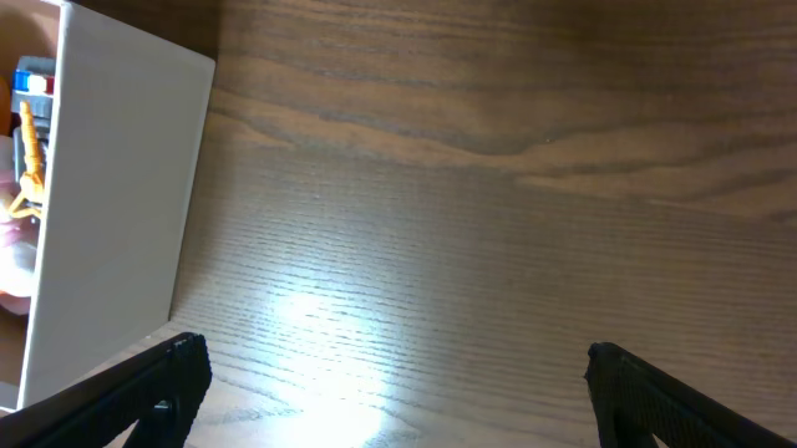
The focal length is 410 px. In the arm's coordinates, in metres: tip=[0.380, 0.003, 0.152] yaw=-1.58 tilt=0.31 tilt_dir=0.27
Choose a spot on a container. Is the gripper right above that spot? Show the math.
Container: pixel (118, 213)
Where the gripper would land: (418, 242)
Offset right in the image ≈ -0.148 m
Offset up in the image ≈ 0.025 m
Image right, in the arm's axes = (cos(yaw), sin(yaw)) = (cos(-1.58), sin(-1.58)) = (-0.009, -1.000)
Image up, in the arm's axes = (-sin(yaw), cos(yaw)) = (1.000, -0.009)
Move = offset right × image right + offset up × image up = -0.148 × (-0.009, -1.000) + 0.025 × (1.000, -0.009) = (0.026, 0.148) m
Goal = tip + move = (0.380, 0.003) + (0.026, 0.148) = (0.406, 0.151) m
Distance to move = √(0.026² + 0.148²) = 0.150 m
Lined up (within 0.02 m)? 0.150 ≥ 0.02, so no
